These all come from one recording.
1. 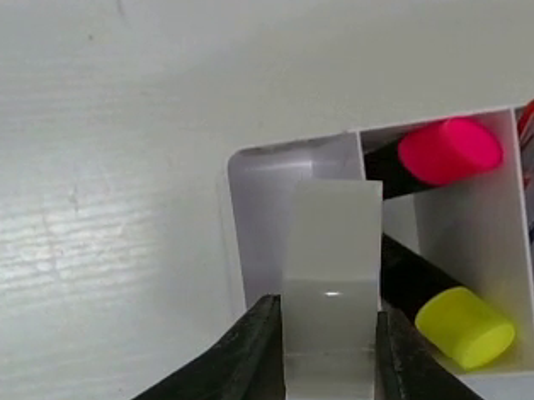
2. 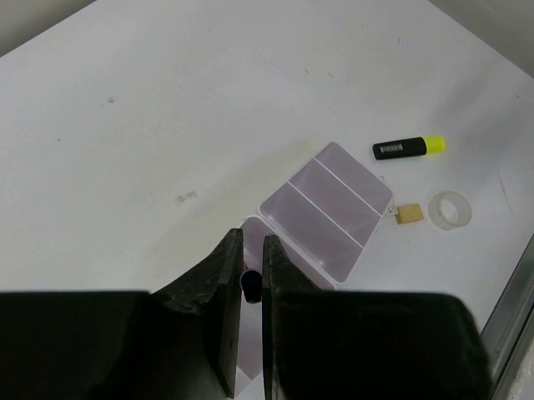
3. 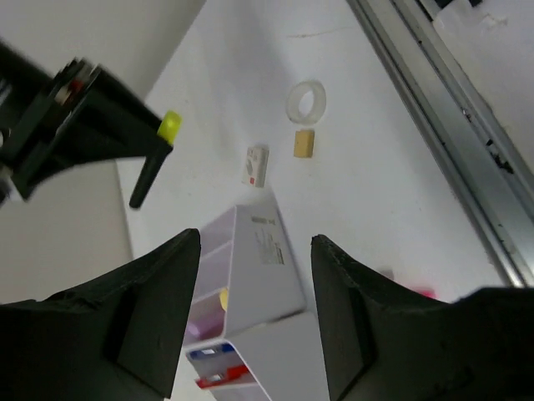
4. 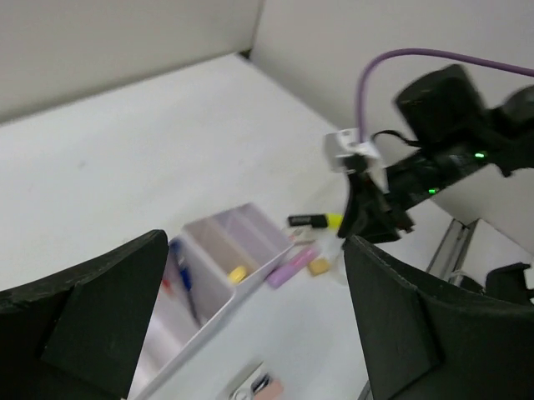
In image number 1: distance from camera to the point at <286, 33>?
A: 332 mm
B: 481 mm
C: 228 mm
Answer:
A
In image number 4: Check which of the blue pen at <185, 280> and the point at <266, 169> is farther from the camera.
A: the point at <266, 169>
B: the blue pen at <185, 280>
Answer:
A
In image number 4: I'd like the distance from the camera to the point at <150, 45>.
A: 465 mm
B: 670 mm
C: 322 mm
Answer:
B
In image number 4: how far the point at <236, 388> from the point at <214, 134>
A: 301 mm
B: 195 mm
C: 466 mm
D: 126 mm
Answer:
C
